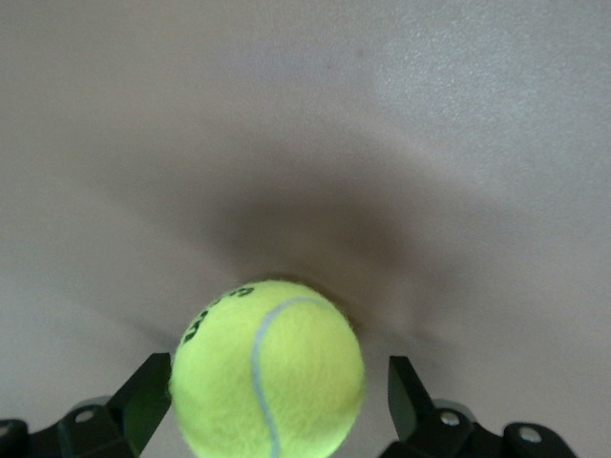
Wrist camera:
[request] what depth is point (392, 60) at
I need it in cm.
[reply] 13.4 centimeters
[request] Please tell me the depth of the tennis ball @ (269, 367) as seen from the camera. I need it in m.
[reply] 0.109 meters
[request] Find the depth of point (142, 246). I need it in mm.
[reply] 172 millimeters
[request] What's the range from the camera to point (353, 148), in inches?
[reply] 5.7 inches
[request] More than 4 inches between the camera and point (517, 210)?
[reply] Yes
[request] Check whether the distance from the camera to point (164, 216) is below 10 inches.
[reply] Yes
